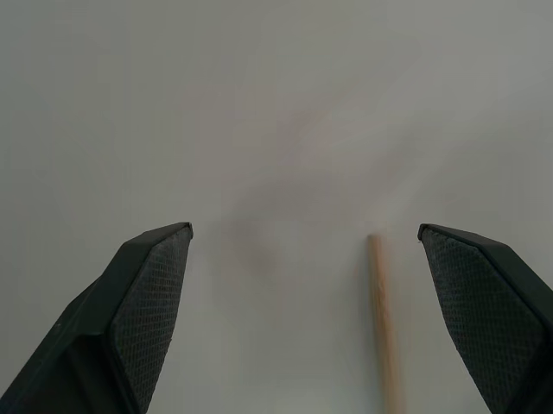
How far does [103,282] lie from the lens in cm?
6.4

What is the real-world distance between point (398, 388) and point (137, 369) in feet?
0.295

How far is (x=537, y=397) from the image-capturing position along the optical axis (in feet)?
0.205

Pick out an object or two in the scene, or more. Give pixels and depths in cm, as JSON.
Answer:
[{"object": "stick", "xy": [379, 318], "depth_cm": 11.9}]

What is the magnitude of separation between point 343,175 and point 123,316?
89mm

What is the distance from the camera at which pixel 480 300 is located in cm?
7.1

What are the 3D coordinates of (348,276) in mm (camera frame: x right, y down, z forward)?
(25, 24, 122)

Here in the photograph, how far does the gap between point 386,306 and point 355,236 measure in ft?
0.088

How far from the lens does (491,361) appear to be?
6.8 cm

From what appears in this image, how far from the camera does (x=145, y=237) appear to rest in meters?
0.079

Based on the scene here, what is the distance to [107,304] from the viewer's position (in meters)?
0.060

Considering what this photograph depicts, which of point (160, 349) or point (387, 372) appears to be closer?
point (160, 349)

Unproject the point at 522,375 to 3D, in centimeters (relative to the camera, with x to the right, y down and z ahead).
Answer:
(4.4, 3.0, 6.1)

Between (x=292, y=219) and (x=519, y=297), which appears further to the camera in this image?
(x=292, y=219)

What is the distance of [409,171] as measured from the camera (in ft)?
0.408

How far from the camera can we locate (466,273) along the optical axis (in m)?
0.077

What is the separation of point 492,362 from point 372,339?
53mm
